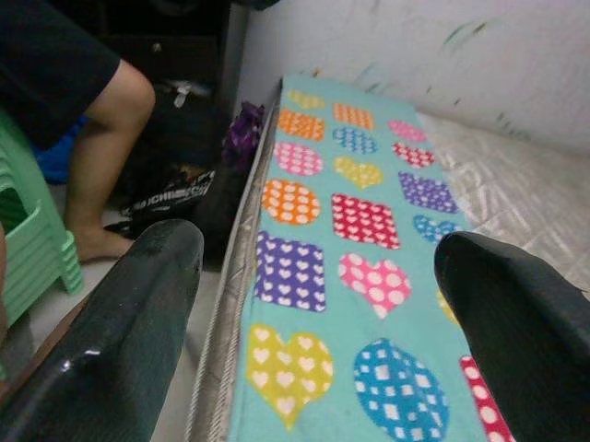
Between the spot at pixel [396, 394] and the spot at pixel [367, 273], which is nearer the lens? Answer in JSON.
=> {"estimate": "spot at pixel [396, 394]"}
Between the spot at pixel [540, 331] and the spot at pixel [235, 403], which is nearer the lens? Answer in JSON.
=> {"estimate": "spot at pixel [540, 331]"}
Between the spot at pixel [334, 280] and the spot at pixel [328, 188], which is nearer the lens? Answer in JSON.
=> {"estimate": "spot at pixel [334, 280]"}
